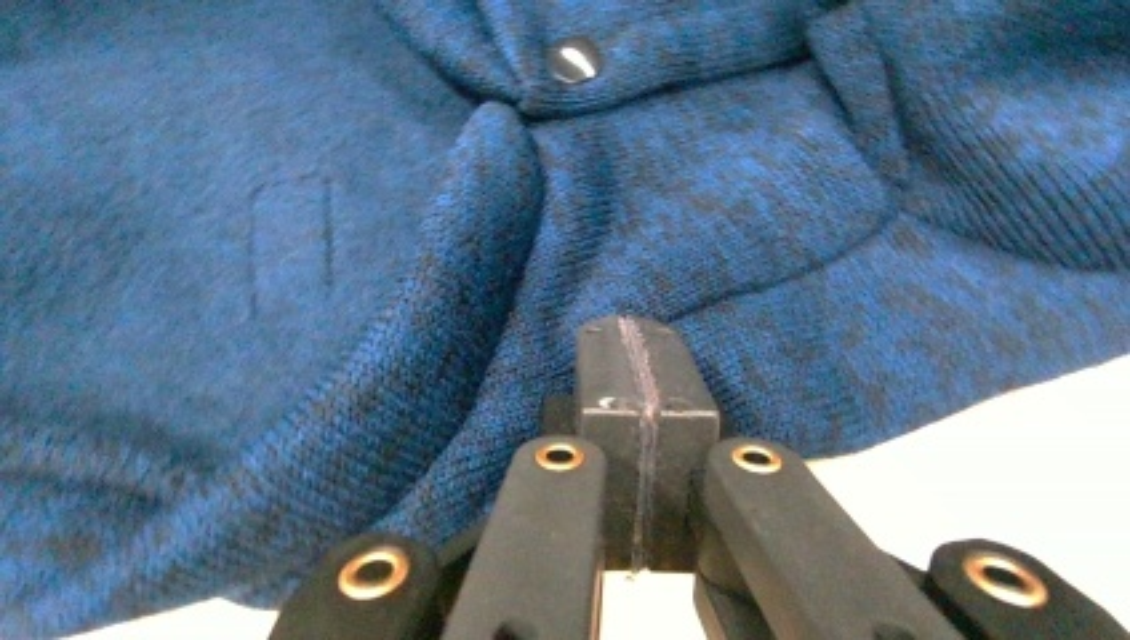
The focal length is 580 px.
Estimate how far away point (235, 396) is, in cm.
9.9
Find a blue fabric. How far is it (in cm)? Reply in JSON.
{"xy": [331, 214], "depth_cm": 12.1}
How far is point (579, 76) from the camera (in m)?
0.13
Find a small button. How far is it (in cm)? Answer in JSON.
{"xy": [574, 54], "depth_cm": 13.2}
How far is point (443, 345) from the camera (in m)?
0.10
